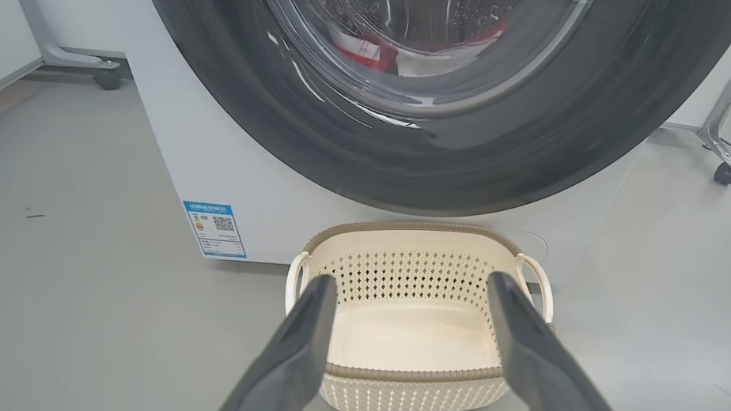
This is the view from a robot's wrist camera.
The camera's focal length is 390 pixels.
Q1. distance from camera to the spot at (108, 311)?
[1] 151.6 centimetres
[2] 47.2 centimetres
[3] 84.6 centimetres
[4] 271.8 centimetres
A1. [2] 47.2 centimetres

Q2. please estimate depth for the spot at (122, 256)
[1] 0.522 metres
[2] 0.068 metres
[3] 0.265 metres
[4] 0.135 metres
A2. [1] 0.522 metres

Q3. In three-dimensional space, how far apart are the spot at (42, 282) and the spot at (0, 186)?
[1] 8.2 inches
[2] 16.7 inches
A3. [1] 8.2 inches

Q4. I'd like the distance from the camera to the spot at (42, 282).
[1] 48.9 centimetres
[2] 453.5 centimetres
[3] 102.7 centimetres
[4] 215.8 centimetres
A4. [1] 48.9 centimetres

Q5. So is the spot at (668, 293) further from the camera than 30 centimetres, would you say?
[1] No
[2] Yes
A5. [2] Yes

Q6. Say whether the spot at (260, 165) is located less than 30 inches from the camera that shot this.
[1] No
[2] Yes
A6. [2] Yes

